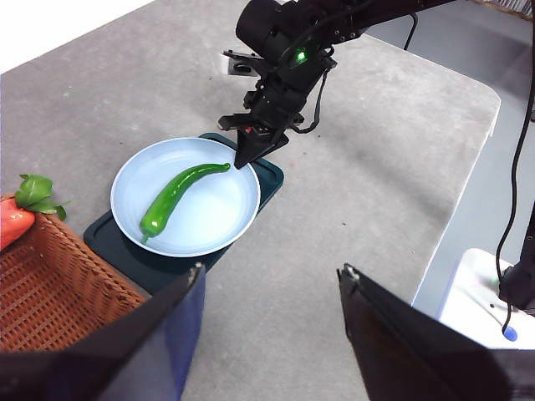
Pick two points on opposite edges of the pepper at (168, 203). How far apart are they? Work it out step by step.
Physical size ~ 14.2 cm
Edge pixels: (141, 229), (211, 164)
Size in the image = sqrt((211 - 141)**2 + (229 - 164)**2) = 96 px
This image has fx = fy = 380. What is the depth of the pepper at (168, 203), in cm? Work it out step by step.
Distance from the camera = focal length * physical size / size in the image = 380 * 14.2 / 96 = 56.2 cm
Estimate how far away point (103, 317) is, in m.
0.421
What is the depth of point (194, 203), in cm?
54.6
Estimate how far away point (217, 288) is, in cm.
47.4
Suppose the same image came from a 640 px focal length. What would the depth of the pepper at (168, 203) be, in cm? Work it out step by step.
Distance from the camera = focal length * physical size / size in the image = 640 * 14.2 / 96 = 94.7 cm
